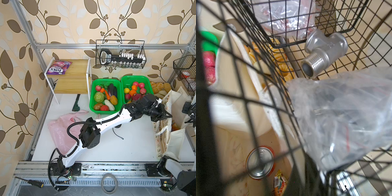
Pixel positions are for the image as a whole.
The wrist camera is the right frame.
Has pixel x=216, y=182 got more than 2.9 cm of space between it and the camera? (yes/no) Yes
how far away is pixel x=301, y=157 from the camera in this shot 0.084 m
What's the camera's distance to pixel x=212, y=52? 0.430 m
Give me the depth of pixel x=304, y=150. 0.094 m
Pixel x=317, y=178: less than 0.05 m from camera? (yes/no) No
